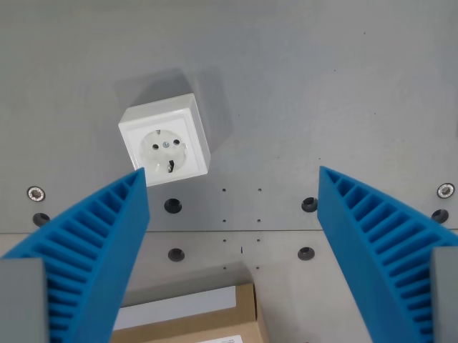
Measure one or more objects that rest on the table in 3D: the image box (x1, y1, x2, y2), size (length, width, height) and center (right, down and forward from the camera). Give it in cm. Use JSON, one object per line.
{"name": "white power socket", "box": [119, 94, 210, 187], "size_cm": [6.3, 6.2, 5.0], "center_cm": [-5.3, -3.0, 38.4]}

